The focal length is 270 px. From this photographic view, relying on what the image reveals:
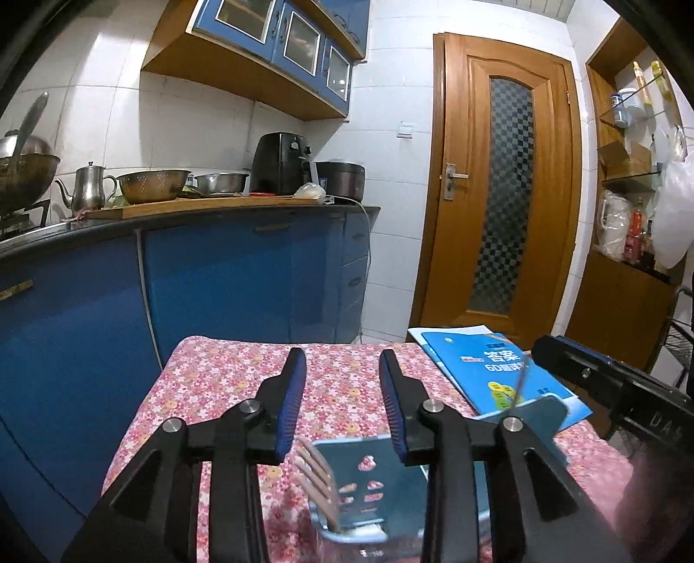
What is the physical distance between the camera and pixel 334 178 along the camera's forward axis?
46.75 inches

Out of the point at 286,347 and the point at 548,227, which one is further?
the point at 548,227

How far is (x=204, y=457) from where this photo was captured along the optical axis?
0.061 metres

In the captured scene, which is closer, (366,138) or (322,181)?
(322,181)

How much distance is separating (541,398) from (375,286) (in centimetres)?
138.8

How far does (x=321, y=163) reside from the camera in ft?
3.897

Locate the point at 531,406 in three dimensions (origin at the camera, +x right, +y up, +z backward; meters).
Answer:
(0.139, -0.088, -0.150)

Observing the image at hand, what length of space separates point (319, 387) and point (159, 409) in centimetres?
19.7

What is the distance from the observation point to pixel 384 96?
3.946ft

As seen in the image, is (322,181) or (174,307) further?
(322,181)

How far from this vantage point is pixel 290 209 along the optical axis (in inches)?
28.29

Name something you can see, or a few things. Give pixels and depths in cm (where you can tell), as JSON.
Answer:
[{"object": "blue plastic utensil holder", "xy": [369, 490], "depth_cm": 14.0}, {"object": "flowered tablecloth", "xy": [217, 381], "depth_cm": 29.1}, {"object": "fork", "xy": [319, 481]}, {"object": "wooden door", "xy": [503, 195], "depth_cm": 108.4}]

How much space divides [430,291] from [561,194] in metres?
0.900

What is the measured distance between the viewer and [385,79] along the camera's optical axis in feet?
3.813

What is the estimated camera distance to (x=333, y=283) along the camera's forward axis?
3.667 ft

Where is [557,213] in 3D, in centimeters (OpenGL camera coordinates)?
(108.1, 38.7, -100.6)

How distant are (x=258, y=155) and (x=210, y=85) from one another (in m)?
0.407

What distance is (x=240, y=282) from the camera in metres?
0.599
